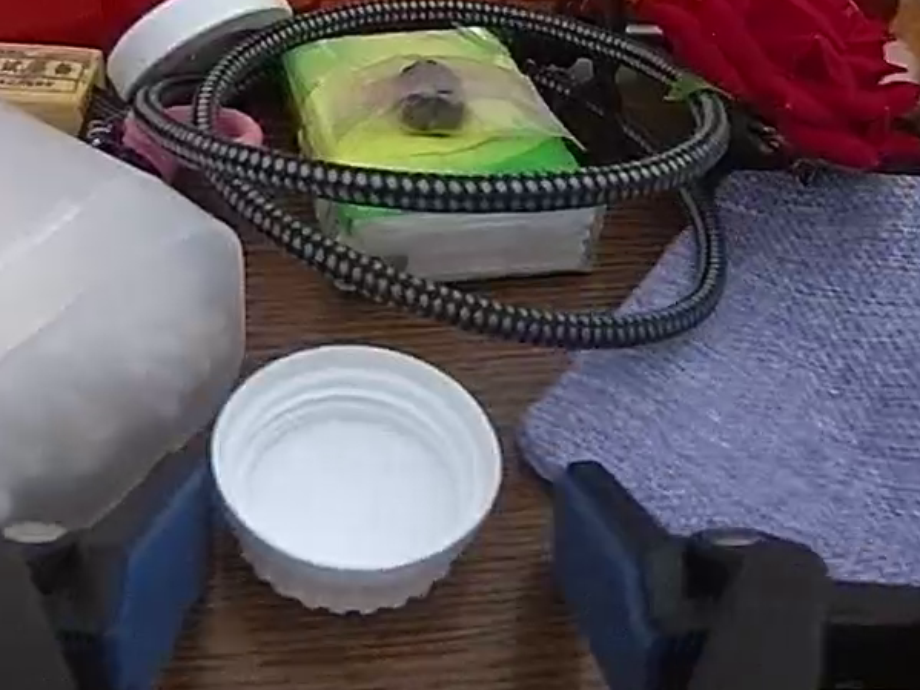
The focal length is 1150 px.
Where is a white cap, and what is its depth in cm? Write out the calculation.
Pixel: (355, 480)
Opposite edges: (237, 389), (459, 557)
Size in pixels = √((459 - 237)² + (557 - 389)²) = 278 px
True size ≈ 3.9 cm
Distance = focal length × true size / size in pixels = 1150 × 3.9 / 278 = 16.1 cm
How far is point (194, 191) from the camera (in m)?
0.226
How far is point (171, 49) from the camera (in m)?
0.223
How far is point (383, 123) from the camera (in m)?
0.219
